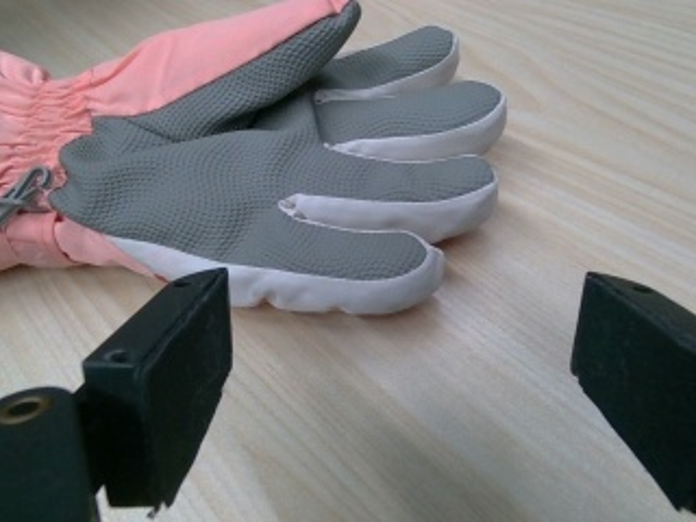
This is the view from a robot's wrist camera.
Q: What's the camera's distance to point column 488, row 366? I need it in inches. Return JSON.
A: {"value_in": 5.6}
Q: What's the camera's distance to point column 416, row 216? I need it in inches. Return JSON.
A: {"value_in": 6.0}
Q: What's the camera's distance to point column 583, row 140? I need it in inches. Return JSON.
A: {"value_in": 7.3}
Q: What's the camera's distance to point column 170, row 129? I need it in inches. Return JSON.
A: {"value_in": 6.6}
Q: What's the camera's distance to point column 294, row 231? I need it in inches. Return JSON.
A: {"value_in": 5.9}
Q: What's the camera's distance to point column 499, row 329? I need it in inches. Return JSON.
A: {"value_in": 5.9}
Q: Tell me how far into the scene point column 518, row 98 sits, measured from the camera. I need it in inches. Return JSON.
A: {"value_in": 7.9}
